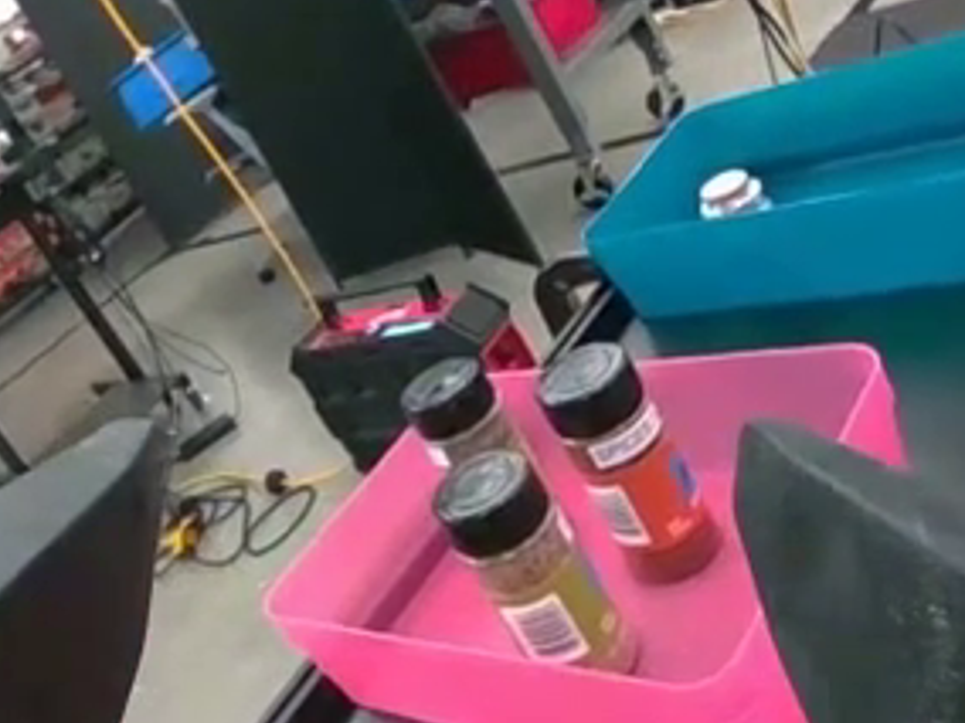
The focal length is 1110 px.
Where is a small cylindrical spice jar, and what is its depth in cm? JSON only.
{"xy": [497, 514], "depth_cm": 42.7}
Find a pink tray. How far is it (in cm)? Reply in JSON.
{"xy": [399, 602], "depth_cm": 57.9}
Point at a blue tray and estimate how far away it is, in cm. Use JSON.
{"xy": [905, 147], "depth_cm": 71.4}
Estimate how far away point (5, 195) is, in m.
3.445
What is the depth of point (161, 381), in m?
3.632
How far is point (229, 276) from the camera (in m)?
4.653
